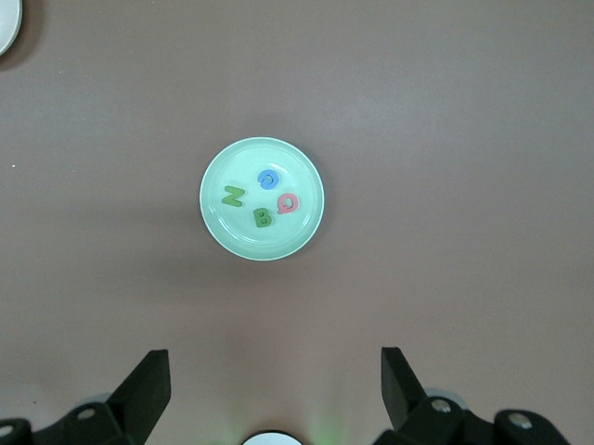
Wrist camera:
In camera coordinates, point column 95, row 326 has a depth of 64.5 cm.
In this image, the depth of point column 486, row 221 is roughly 59.6 cm.
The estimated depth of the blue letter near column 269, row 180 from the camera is 58.6 cm.
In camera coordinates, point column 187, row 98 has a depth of 57.1 cm.
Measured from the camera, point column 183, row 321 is 63.9 cm away.
